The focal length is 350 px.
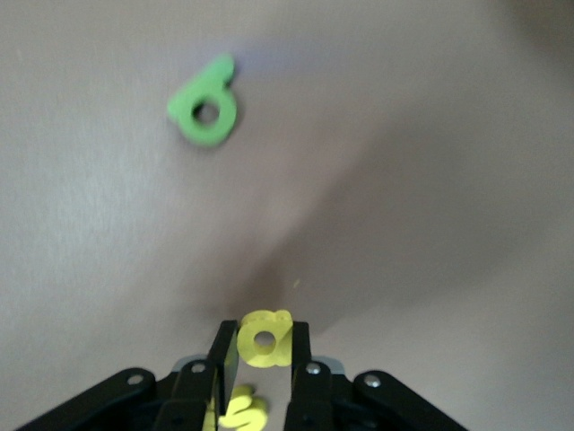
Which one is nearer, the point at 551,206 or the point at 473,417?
the point at 551,206

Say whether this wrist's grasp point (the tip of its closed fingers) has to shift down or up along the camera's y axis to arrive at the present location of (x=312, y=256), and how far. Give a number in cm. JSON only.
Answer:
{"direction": "up", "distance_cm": 4.1}

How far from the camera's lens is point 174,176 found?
15.2 centimetres

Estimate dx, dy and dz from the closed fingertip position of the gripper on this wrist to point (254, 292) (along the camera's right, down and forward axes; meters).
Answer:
(-0.006, -0.024, 0.003)

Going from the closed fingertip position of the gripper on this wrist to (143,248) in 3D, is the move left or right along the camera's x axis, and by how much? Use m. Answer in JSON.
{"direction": "left", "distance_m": 0.056}

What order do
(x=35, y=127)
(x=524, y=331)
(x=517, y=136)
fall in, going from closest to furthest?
(x=35, y=127), (x=517, y=136), (x=524, y=331)

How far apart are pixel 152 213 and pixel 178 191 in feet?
0.049

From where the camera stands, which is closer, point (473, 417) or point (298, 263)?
point (298, 263)

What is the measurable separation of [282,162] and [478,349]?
0.147m

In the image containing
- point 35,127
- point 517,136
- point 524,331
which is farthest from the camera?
point 524,331

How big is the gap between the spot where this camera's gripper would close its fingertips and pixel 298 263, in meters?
0.041

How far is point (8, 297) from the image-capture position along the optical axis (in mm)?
156

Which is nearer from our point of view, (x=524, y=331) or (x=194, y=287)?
(x=194, y=287)

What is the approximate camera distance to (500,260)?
0.177 metres

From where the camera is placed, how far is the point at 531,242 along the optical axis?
176 mm

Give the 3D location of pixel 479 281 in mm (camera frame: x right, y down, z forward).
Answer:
(98, 33, 178)

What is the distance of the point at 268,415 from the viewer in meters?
0.182

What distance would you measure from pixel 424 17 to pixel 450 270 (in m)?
0.119

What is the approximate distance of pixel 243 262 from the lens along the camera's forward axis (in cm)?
16.3

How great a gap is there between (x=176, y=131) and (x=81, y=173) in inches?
1.77

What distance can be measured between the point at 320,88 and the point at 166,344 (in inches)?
5.51

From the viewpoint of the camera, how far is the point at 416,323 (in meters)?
0.180

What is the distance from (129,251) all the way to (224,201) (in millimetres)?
49

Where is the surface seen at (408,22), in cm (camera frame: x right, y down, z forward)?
(5.1, -8.3, 14.8)

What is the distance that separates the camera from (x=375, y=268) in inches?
6.71

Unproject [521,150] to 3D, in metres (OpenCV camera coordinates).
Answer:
(0.112, -0.032, 0.165)

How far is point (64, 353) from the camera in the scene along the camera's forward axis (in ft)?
0.540
